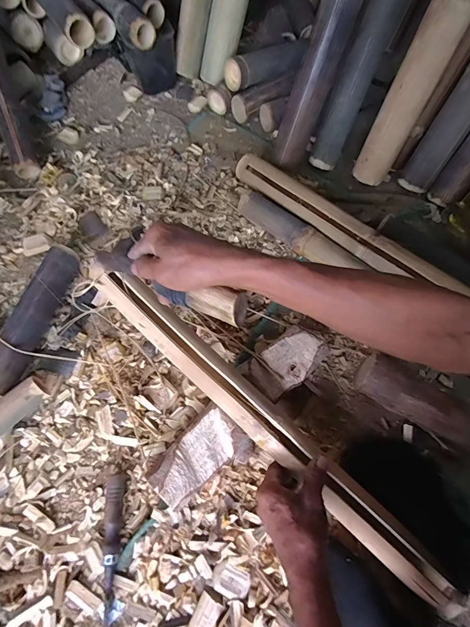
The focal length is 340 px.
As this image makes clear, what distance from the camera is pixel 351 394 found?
0.566 metres

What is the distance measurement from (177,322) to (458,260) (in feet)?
1.700

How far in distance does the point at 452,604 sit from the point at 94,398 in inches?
21.84

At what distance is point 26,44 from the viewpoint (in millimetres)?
833

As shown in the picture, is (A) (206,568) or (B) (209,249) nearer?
(B) (209,249)

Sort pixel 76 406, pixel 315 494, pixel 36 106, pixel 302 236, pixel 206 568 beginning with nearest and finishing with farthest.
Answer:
1. pixel 315 494
2. pixel 206 568
3. pixel 76 406
4. pixel 302 236
5. pixel 36 106

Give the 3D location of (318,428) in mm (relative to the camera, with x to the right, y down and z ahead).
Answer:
(131, 181, 544)

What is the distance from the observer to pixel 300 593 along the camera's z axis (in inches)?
13.38

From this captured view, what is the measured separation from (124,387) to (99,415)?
0.184ft

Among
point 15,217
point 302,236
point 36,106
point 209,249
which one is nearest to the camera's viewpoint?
point 209,249

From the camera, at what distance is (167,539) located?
0.476m

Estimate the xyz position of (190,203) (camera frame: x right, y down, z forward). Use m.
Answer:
(-0.092, -0.228, 0.711)

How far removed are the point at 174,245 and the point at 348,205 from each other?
49.1 cm

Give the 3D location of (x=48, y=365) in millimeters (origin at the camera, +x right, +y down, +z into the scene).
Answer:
(-313, 87, 573)

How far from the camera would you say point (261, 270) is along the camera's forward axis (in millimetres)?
341

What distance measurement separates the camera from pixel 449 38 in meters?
0.534

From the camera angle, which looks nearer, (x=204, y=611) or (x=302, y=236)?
(x=204, y=611)

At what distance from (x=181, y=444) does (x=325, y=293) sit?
11.84 inches

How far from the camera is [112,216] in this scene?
2.278 feet

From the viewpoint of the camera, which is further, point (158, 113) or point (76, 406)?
point (158, 113)

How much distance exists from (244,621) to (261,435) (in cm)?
23.2

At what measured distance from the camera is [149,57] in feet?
2.505

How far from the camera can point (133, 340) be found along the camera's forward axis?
0.592 m
